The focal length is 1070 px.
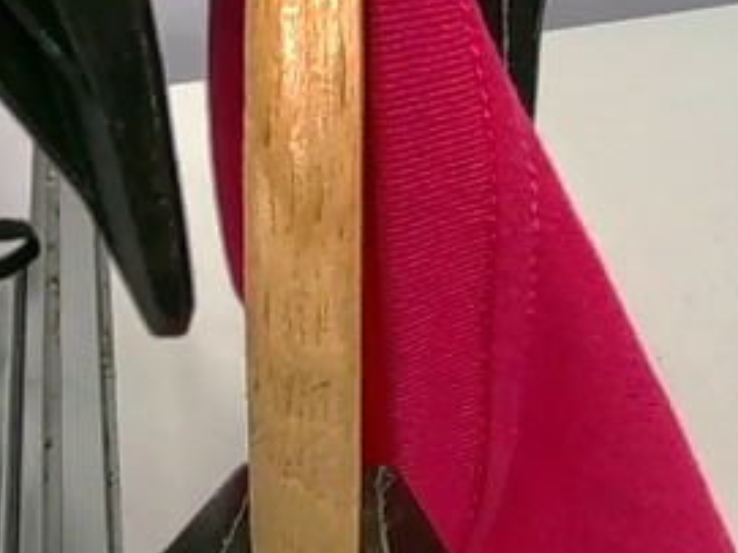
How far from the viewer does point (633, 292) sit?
56.3 centimetres

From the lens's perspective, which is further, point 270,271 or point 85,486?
point 85,486

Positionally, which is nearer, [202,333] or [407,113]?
[407,113]

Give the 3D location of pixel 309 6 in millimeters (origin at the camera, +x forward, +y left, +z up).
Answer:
(106, 6, 26)

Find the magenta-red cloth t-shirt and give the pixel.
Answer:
[529, 358]

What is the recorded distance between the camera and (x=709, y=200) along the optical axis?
622 mm

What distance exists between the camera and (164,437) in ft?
1.64

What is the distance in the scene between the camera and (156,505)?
0.47 meters

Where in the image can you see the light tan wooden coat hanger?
(303, 113)

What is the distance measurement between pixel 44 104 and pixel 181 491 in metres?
0.32

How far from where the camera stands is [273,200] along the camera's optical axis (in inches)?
4.15

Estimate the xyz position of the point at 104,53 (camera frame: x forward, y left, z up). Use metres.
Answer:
(0.151, 0.037, 0.031)

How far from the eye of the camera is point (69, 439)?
506mm

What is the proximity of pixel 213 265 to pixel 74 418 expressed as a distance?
124 millimetres

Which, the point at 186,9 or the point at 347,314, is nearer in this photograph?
the point at 347,314

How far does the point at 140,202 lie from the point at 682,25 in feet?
2.30

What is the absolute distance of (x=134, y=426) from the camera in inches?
19.92

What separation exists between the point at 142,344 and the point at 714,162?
0.36 m

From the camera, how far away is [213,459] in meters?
0.49
